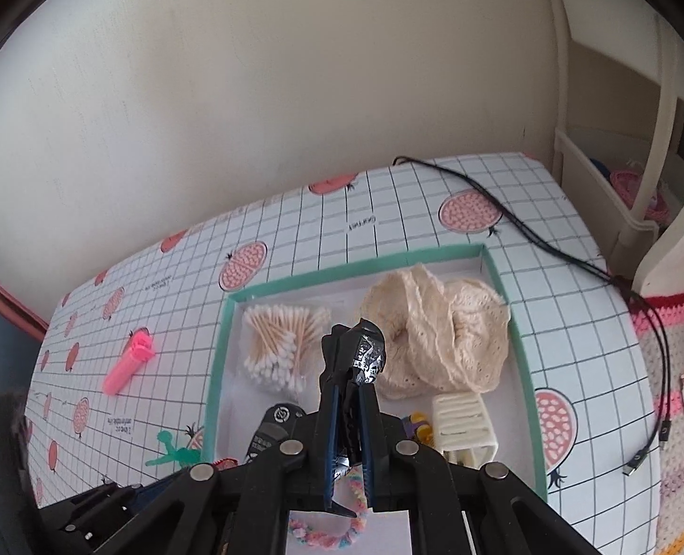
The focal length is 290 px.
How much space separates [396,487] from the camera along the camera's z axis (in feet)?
0.189

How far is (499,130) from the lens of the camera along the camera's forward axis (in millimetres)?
316

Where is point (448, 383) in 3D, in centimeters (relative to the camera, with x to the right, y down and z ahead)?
(5.9, 5.7, 14.1)

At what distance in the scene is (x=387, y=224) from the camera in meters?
0.280

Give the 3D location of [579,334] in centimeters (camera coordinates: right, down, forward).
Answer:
(17.3, 3.5, 15.3)

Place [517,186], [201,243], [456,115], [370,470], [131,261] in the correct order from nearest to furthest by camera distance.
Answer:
[370,470] < [517,186] < [456,115] < [201,243] < [131,261]

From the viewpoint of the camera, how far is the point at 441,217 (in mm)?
262

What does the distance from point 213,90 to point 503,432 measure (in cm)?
48.1

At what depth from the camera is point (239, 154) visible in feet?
1.272

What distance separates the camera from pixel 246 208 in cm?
39.6

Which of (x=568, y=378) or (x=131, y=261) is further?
(x=131, y=261)

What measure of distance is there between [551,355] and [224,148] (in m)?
0.463

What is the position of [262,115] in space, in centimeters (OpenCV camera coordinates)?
(-10.8, -22.7, 34.3)

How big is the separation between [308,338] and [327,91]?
307 millimetres

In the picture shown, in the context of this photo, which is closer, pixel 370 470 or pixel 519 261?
pixel 370 470

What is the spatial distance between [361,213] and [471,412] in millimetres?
228

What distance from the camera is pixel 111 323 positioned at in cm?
39.2

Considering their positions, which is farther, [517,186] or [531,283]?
[517,186]

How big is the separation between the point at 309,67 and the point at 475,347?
0.358 meters

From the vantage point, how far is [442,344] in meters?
0.143

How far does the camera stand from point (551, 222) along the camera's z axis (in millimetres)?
217

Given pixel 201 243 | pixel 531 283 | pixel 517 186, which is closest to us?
pixel 531 283
